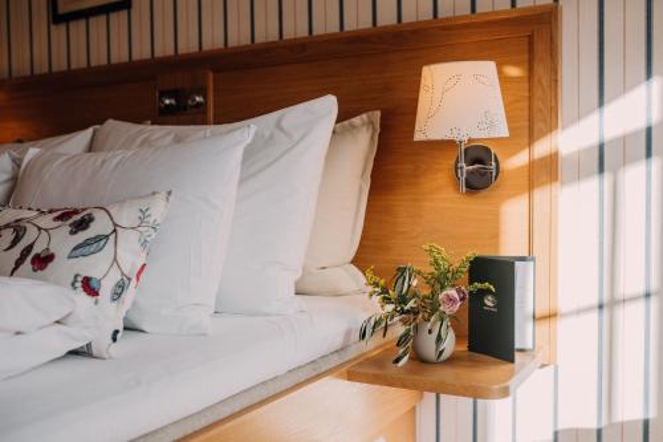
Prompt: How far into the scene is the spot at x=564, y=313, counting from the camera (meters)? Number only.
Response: 2.58

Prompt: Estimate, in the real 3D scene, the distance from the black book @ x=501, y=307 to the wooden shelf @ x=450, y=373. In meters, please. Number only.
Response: 0.18

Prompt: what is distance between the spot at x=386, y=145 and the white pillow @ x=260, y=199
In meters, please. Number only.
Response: 0.49

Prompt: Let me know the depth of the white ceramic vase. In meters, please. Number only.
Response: 2.31

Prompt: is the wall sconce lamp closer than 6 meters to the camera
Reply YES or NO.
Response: YES.

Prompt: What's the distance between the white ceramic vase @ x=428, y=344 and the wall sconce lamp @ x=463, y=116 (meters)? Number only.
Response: 0.52

